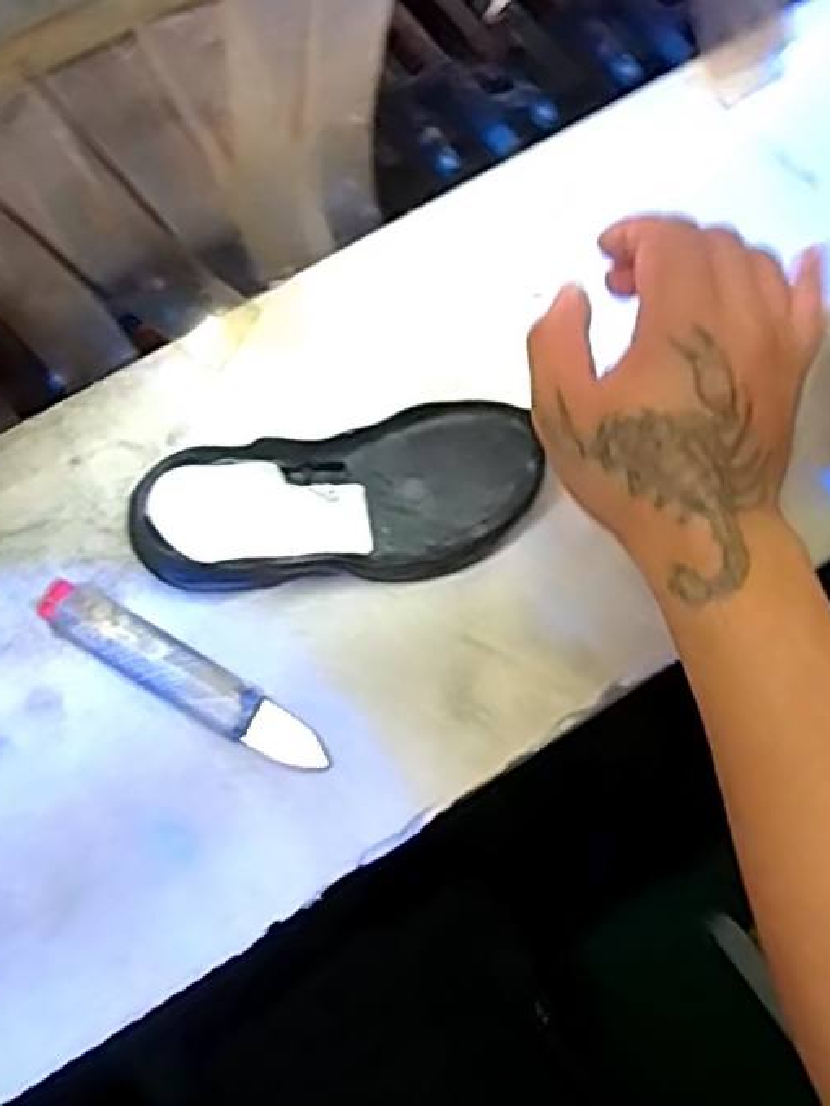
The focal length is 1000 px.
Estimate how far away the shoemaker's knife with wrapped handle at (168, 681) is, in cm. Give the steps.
Edges: (44, 591), (328, 766)
Actual size ≈ 16.5 cm
Apparent size = √((328 − 44)² + (766 − 591)²) = 334 px
Depth = focal length × actual size ÷ apparent size = 1000 × 16.5 ÷ 334 = 49.4 cm
